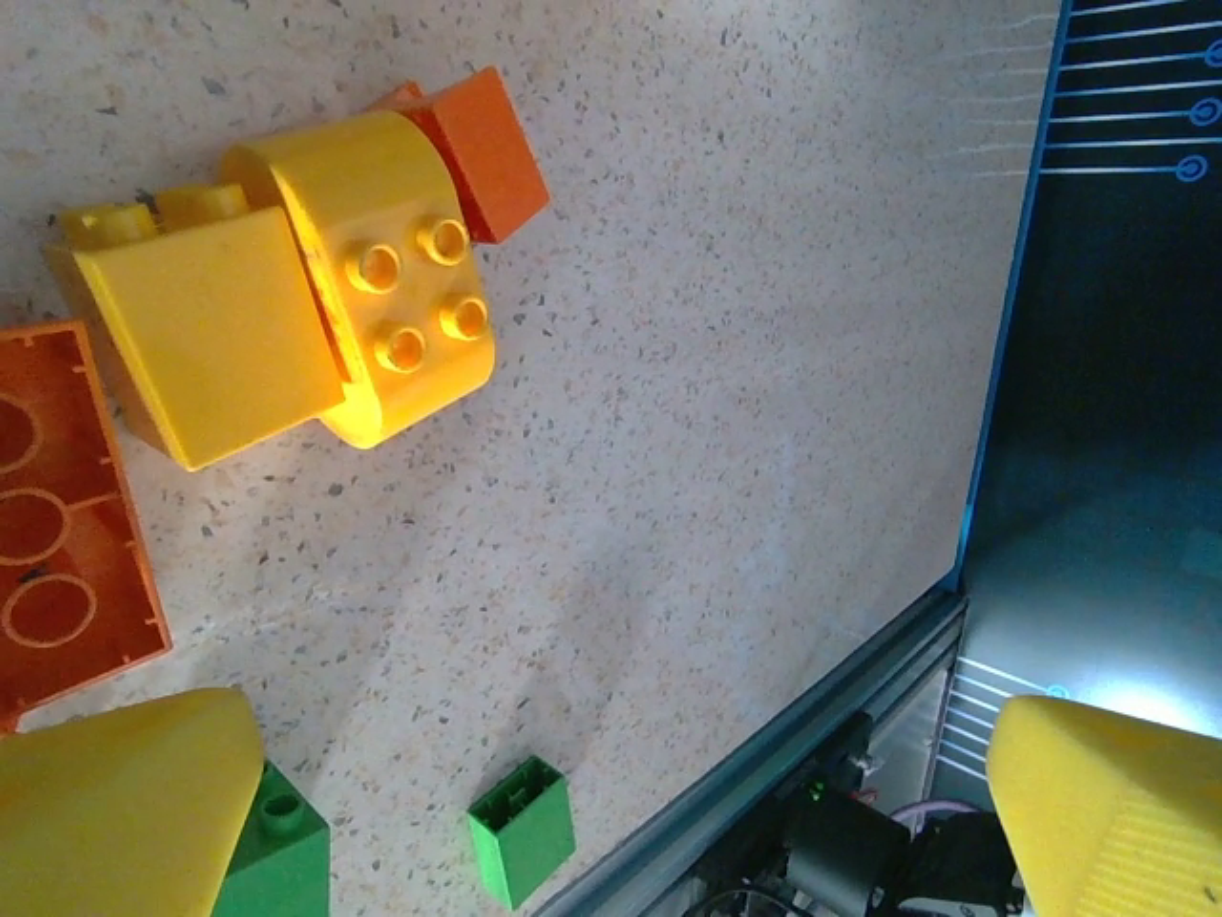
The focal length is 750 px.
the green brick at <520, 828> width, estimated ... 4.2 centimeters
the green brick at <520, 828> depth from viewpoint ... 24.4 centimeters
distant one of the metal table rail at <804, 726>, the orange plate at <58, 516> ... the metal table rail
